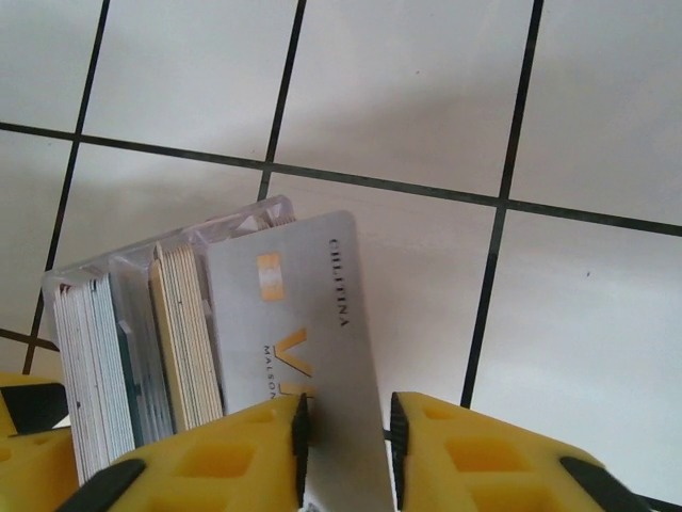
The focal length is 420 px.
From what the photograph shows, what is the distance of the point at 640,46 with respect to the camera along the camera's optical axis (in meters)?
0.16

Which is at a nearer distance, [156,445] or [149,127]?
[156,445]

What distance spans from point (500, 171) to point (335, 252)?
105 mm

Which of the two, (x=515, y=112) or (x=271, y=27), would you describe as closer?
(x=515, y=112)

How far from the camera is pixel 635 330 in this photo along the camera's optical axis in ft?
0.51

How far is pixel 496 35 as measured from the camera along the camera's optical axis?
17.1 cm

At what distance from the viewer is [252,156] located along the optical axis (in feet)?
0.61

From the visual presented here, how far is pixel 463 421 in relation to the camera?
7.4 centimetres

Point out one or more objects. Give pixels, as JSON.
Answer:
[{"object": "silver card", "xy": [298, 309]}]

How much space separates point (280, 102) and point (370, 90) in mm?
40

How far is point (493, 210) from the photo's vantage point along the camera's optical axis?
168 mm

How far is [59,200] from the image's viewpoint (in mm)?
202

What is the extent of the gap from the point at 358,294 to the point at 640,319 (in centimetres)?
12.7

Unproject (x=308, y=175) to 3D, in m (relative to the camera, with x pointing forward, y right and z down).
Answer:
(0.182, -0.014, -0.037)

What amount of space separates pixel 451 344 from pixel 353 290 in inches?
3.57

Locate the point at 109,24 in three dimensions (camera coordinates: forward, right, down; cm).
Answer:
(20.4, -11.3, -11.5)

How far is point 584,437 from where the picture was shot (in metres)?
0.16

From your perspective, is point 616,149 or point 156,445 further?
point 616,149
